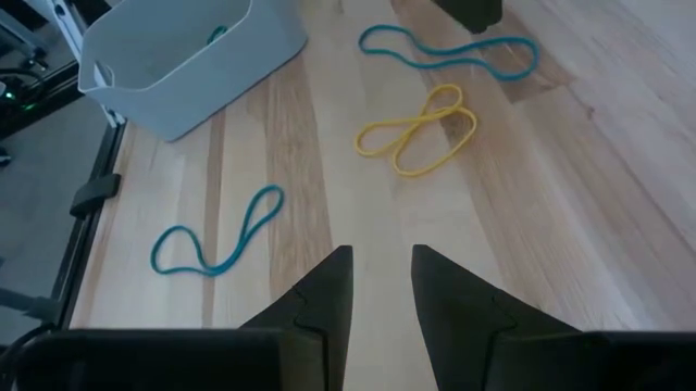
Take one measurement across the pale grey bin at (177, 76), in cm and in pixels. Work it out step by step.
True span ≈ 17.6 cm
Edge pixels: (79, 70), (273, 70)
Apparent span = 273 - 79 = 194 px
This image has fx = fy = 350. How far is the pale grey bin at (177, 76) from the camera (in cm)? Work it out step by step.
Depth = focal length * true span / apparent span = 350 * 17.6 / 194 = 31.8 cm
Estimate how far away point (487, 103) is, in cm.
22.7
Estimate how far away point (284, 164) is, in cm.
27.0
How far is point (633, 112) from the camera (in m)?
0.189
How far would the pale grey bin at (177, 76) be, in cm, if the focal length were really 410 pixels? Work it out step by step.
Depth = focal length * true span / apparent span = 410 * 17.6 / 194 = 37.2 cm
